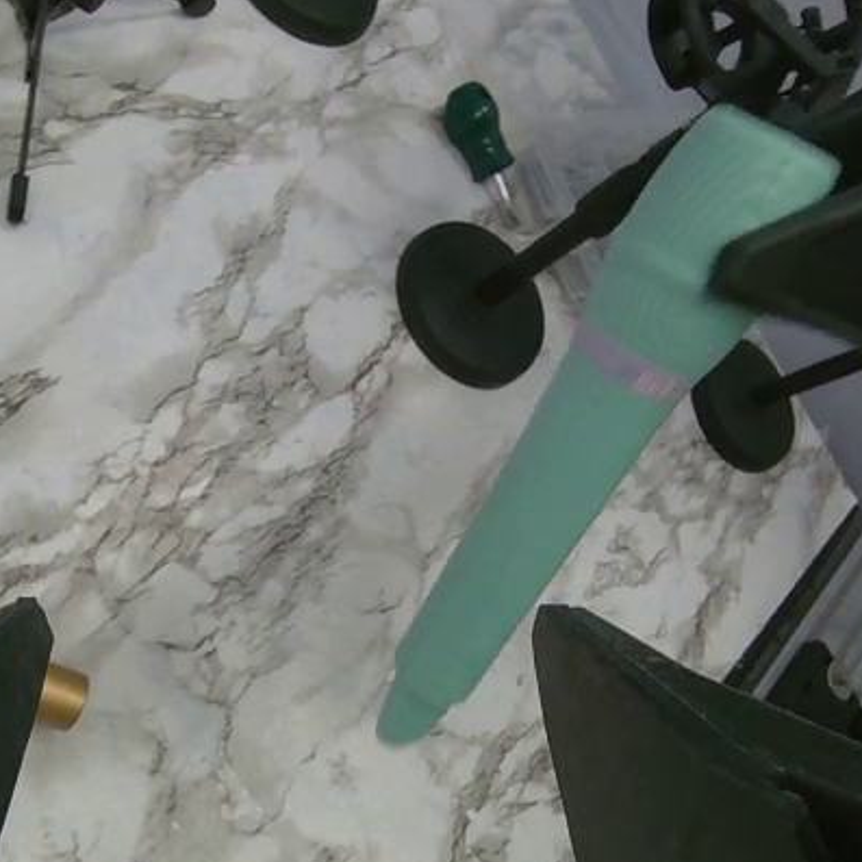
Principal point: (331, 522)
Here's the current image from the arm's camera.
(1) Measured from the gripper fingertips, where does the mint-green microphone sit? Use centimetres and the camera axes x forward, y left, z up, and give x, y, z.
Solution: (7.2, -9.0, 6.8)
